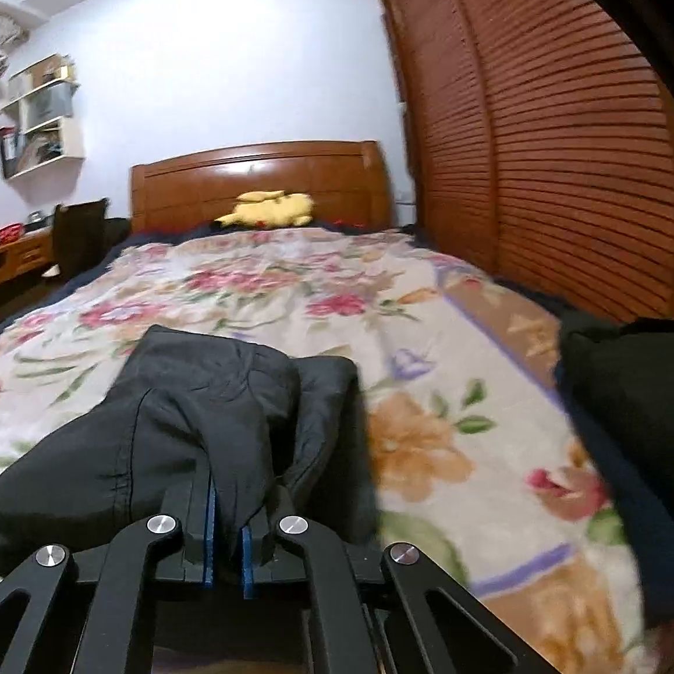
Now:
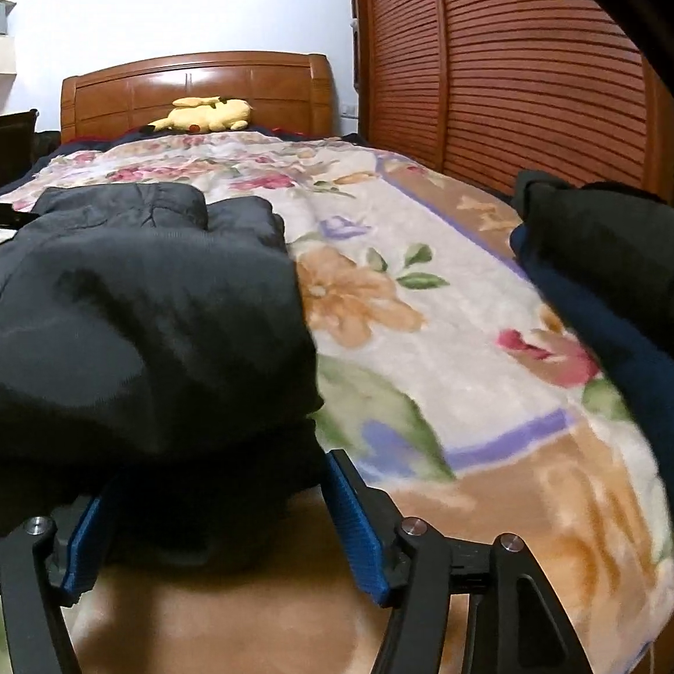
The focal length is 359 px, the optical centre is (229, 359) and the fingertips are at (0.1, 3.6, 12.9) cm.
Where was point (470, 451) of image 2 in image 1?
[490, 582]
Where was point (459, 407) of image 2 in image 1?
[488, 551]
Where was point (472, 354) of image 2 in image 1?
[506, 500]
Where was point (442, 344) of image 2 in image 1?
[484, 492]
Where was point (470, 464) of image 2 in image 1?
[488, 592]
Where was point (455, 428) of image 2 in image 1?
[482, 567]
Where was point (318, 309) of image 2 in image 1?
[390, 465]
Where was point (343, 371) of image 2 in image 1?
[407, 526]
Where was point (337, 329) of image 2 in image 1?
[405, 484]
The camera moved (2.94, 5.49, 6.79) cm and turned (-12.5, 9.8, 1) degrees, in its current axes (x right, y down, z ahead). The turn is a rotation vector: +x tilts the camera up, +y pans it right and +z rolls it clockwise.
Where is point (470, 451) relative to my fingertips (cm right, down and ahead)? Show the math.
Match in image 1: (490, 582)
Lens distortion: too large to triangulate
Depth: about 11.8 cm
Right of the camera: about 9.8 cm
Down from the camera: about 3.7 cm
From the fingertips = (right, down, depth) - fingertips = (9.8, 3.7, 11.8) - (0.1, 3.6, 12.9) = (9.7, 0.1, -1.1) cm
Would the fingertips close on that exact spot? no
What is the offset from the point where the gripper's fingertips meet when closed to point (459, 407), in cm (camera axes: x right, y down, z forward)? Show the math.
Match in image 1: (488, 551)
Lens distortion: too large to triangulate
Depth: about 13.6 cm
Right of the camera: about 10.3 cm
Down from the camera: about 2.2 cm
From the fingertips = (right, down, depth) - fingertips = (10.3, 2.2, 13.6) - (0.1, 3.6, 12.9) = (10.2, -1.4, 0.7) cm
Would the fingertips close on that exact spot? no
